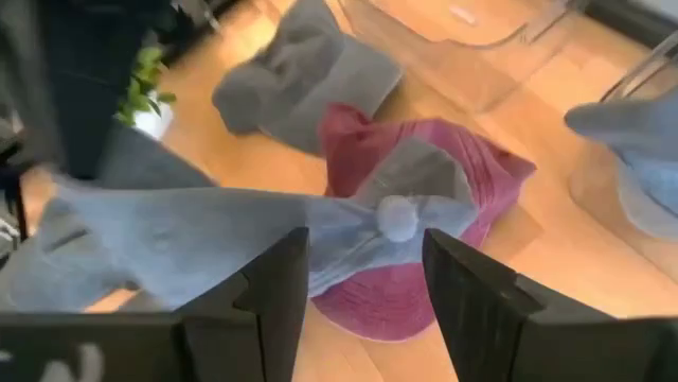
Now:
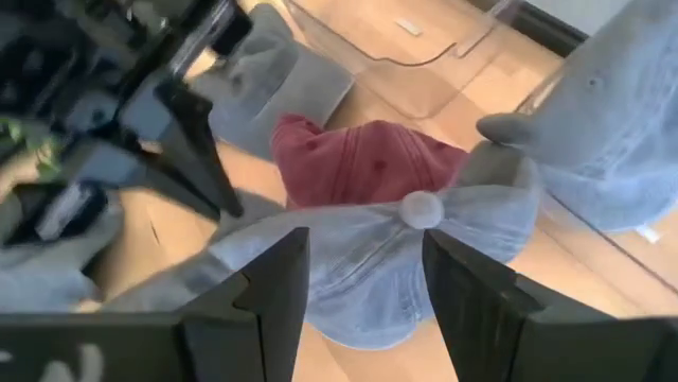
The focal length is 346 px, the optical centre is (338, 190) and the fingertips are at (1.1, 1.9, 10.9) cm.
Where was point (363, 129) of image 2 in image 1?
[413, 122]
